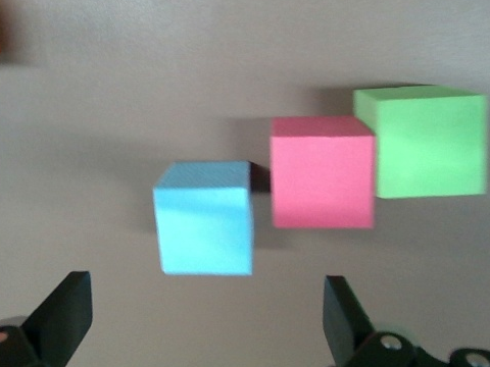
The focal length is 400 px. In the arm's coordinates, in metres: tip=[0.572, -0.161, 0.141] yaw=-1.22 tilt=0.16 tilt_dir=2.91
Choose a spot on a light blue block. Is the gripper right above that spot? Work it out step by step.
Light blue block: pixel (203, 208)
Where the gripper would land: (228, 213)
Offset right in the image ≈ -0.016 m
Offset up in the image ≈ 0.003 m
Image right, in the arm's axes = (cos(yaw), sin(yaw)) = (cos(-1.22), sin(-1.22)) = (0.344, -0.939)
Image up, in the arm's axes = (-sin(yaw), cos(yaw)) = (0.939, 0.344)
Move = offset right × image right + offset up × image up = -0.016 × (0.344, -0.939) + 0.003 × (0.939, 0.344) = (-0.003, 0.016) m
Target = tip + move = (0.572, -0.161) + (-0.003, 0.016) = (0.569, -0.145) m
Distance to move = √((-0.003)² + 0.016²) = 0.016 m
Lined up (within 0.02 m)? 0.016 < 0.02, so yes
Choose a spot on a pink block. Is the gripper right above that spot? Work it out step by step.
Pink block: pixel (322, 154)
Where the gripper would land: (228, 213)
Offset right in the image ≈ 0.056 m
Offset up in the image ≈ 0.038 m
Image right, in the arm's axes = (cos(yaw), sin(yaw)) = (cos(-1.22), sin(-1.22)) = (0.344, -0.939)
Image up, in the arm's axes = (-sin(yaw), cos(yaw)) = (0.939, 0.344)
Move = offset right × image right + offset up × image up = 0.056 × (0.344, -0.939) + 0.038 × (0.939, 0.344) = (0.055, -0.040) m
Target = tip + move = (0.572, -0.161) + (0.055, -0.040) = (0.627, -0.201) m
Distance to move = √(0.055² + (-0.040)²) = 0.068 m
Lined up (within 0.02 m)? 0.068 ≥ 0.02, so no
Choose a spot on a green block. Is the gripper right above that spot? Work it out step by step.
Green block: pixel (428, 126)
Where the gripper would land: (228, 213)
Offset right in the image ≈ 0.117 m
Offset up in the image ≈ 0.054 m
Image right, in the arm's axes = (cos(yaw), sin(yaw)) = (cos(-1.22), sin(-1.22)) = (0.344, -0.939)
Image up, in the arm's axes = (-sin(yaw), cos(yaw)) = (0.939, 0.344)
Move = offset right × image right + offset up × image up = 0.117 × (0.344, -0.939) + 0.054 × (0.939, 0.344) = (0.091, -0.091) m
Target = tip + move = (0.572, -0.161) + (0.091, -0.091) = (0.663, -0.252) m
Distance to move = √(0.091² + (-0.091)²) = 0.129 m
Lined up (within 0.02 m)? 0.129 ≥ 0.02, so no
